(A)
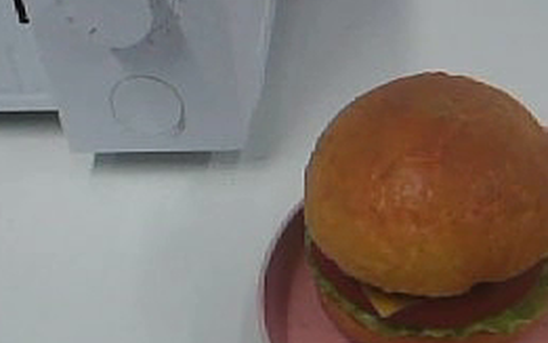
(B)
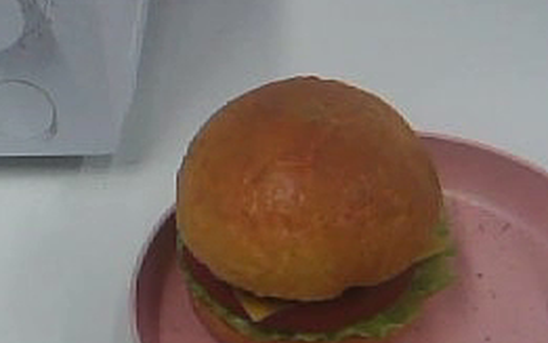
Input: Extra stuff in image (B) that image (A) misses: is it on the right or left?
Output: Right
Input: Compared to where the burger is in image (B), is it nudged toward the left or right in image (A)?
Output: Right
